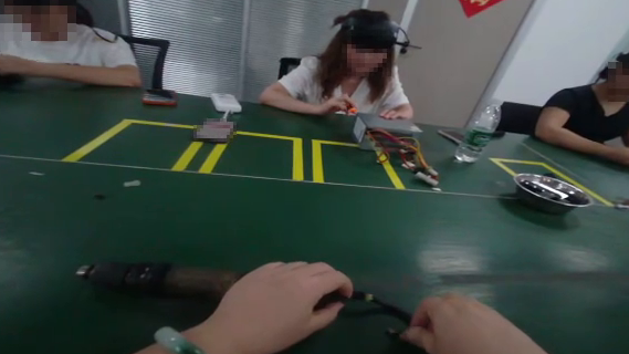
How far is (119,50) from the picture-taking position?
3.916 feet

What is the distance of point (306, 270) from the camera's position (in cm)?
33.4

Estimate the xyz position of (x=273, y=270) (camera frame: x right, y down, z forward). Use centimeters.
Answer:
(-3.7, 11.9, 33.3)

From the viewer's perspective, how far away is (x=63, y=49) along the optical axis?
117.4cm

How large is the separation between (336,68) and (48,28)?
0.912 meters

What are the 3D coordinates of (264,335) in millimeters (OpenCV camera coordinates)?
(-38, 168, 280)

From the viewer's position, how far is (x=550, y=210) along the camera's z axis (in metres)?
0.686

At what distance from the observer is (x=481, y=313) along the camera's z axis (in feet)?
0.900

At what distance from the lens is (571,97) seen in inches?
49.21

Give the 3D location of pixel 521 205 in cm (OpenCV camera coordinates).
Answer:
(44.9, 8.0, 69.9)

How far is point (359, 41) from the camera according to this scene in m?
1.034

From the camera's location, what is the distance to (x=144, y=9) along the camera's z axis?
2.829m

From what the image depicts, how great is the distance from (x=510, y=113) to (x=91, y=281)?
264.5cm

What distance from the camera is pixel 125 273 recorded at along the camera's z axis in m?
0.361
